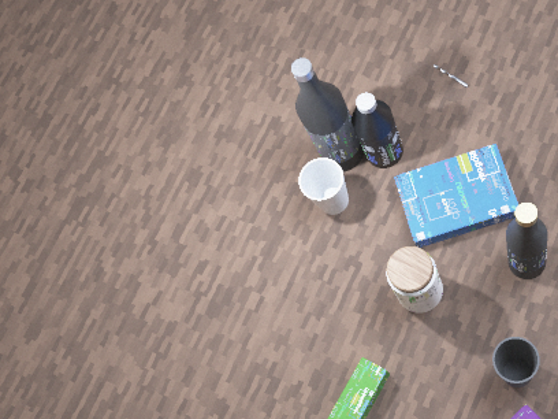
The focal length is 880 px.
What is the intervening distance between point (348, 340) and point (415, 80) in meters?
0.476

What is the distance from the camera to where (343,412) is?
1.335m

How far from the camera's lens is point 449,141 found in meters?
1.479

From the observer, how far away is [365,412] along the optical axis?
4.399 feet

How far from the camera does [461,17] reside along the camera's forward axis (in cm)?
155.5

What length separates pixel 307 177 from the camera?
4.722 ft

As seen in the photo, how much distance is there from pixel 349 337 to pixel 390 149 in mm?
314

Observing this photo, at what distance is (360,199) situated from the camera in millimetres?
1486

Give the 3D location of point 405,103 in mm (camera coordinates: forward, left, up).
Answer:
(1526, -223, 187)

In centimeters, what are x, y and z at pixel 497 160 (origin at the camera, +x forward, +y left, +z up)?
(140.8, -35.7, 8.0)

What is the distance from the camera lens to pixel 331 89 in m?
1.330

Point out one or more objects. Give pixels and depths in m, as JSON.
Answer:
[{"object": "book", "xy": [457, 196], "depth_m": 1.405}, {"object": "cup", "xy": [324, 184], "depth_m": 1.489}, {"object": "jar", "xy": [415, 280], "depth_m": 1.275}]

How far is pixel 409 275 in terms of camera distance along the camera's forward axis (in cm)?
127.9
